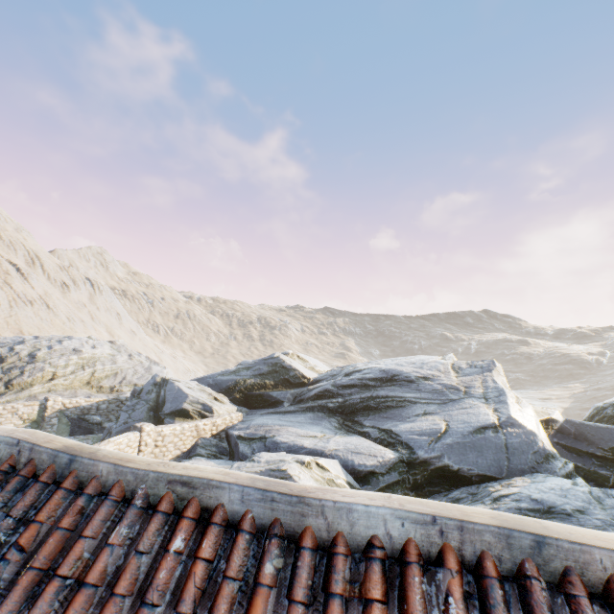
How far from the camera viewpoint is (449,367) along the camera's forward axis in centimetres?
1847

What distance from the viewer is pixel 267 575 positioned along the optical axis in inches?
63.6

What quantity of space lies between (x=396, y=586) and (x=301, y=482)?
27.1 ft

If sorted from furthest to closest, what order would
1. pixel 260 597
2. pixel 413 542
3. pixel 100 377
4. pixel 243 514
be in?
pixel 100 377
pixel 243 514
pixel 413 542
pixel 260 597

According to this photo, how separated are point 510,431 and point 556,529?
13.0 metres

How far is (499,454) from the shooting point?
457 inches

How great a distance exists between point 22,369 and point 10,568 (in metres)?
27.3

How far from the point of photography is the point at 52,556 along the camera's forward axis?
1.78 m

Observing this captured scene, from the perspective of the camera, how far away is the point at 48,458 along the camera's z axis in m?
2.22

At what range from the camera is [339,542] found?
5.58 ft

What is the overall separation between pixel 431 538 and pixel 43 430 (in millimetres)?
22708

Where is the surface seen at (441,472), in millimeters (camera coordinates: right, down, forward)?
(5111, 6275, 11641)

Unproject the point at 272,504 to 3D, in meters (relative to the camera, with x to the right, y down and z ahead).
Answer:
(-0.21, 1.19, 1.85)

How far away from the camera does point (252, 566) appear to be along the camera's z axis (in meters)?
1.69

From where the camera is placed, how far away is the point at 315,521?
1.78 m

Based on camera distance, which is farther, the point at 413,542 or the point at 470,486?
the point at 470,486

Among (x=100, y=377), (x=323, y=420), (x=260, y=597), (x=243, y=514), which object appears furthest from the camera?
(x=100, y=377)

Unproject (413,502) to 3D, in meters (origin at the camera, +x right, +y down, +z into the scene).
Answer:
(0.64, 1.16, 1.82)

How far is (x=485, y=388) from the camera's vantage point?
51.0ft

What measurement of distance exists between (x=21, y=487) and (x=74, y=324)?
69.5 meters

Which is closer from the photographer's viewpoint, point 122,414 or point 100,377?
point 122,414

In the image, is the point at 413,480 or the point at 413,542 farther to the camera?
the point at 413,480

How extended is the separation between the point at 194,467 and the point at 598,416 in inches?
856
